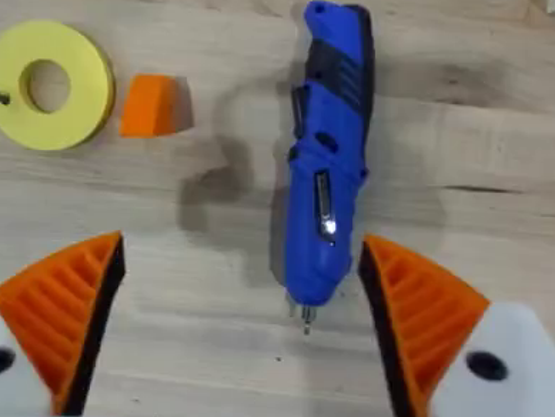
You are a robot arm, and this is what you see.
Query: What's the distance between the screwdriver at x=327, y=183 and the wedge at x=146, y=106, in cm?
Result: ~13 cm
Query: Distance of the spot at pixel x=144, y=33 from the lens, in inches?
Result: ~14 in
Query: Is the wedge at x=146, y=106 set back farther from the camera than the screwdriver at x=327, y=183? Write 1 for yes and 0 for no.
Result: 0
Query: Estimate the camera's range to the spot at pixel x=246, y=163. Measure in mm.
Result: ~388 mm
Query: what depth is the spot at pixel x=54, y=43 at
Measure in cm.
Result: ~35 cm
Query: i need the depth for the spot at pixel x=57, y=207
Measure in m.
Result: ~0.38 m
